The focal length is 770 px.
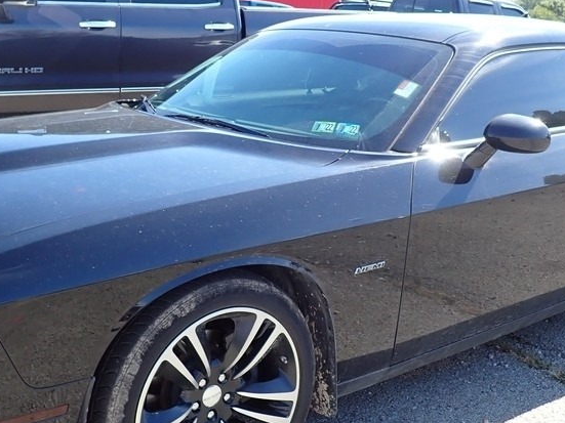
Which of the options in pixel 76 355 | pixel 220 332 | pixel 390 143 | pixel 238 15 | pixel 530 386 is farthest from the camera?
pixel 238 15

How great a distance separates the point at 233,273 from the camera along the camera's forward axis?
228cm

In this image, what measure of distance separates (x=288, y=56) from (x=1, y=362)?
201 cm

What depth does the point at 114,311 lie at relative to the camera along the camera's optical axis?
2.02 meters

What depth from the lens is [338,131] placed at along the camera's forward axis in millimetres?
2883

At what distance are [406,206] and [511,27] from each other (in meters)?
1.25

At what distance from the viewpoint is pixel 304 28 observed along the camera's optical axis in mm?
3673

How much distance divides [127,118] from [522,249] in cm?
170

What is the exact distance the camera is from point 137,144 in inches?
107

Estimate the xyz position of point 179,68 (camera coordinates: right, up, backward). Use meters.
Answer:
(-0.83, 1.16, -6.16)

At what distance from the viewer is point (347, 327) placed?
8.49ft

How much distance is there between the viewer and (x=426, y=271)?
9.06 ft

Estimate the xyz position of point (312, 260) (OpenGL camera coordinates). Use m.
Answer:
(0.09, -0.15, -2.43)

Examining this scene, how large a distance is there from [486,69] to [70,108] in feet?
11.5

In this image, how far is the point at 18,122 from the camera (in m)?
3.11

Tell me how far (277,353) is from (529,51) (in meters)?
1.84

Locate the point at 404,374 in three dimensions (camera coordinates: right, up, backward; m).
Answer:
(0.53, -0.70, -3.39)

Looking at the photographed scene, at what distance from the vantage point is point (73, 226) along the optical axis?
2041mm

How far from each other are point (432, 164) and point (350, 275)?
1.81 feet

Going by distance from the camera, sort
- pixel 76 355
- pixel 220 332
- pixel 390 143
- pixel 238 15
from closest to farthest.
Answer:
pixel 76 355
pixel 220 332
pixel 390 143
pixel 238 15

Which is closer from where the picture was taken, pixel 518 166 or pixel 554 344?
pixel 518 166

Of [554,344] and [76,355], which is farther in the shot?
[554,344]

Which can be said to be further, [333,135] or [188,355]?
[333,135]
